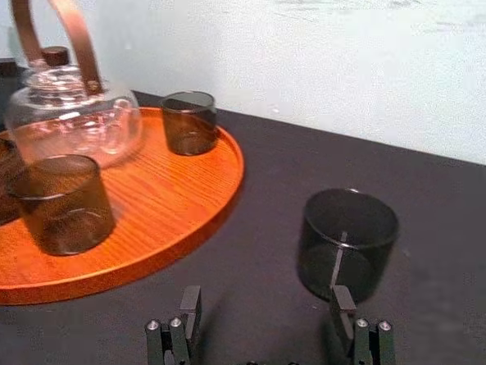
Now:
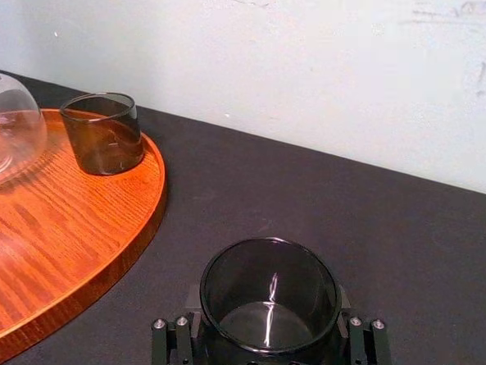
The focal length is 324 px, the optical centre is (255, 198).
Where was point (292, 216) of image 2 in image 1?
[343, 183]
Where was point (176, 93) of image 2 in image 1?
[232, 93]
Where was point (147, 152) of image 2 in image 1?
[219, 139]
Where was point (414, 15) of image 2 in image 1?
[436, 26]
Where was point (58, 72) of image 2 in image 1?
[126, 78]
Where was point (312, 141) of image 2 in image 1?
[350, 129]
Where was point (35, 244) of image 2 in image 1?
[155, 201]
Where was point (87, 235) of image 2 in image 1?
[192, 195]
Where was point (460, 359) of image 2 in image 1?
[479, 270]
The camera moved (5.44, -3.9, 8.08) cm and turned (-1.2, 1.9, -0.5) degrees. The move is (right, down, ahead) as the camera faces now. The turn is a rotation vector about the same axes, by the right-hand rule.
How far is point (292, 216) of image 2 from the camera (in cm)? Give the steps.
Same point in image 1: (343, 183)
Lens distortion: small
With the camera's turn undone = (343, 183) rotated by (1.2, -1.9, 0.5) degrees = (332, 177)
Disparity in x = 332 - 292 = 40 px
Pixels from centre = 332 - 255 = 77 px
Depth = (focal length * move right - pixels from centre * move ahead) / disparity = (324 * 5.44 - 77 * 8.08) / 40 = (1762.56 - 622.16) / 40 = 1140.4 / 40 = 28.5 cm
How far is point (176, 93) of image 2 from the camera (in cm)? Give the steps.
Same point in image 1: (232, 93)
Lens distortion: small
With the camera's turn undone = (232, 93) rotated by (1.2, -1.9, 0.5) degrees = (222, 85)
Disparity in x = 222 - 176 = 46 px
Pixels from centre = 222 - 255 = -33 px
Depth = (focal length * move right - pixels from centre * move ahead) / disparity = (324 * 5.44 - (-33) * 8.08) / 46 = (1762.56 - (-266.64)) / 46 = 2029.2 / 46 = 44.1 cm
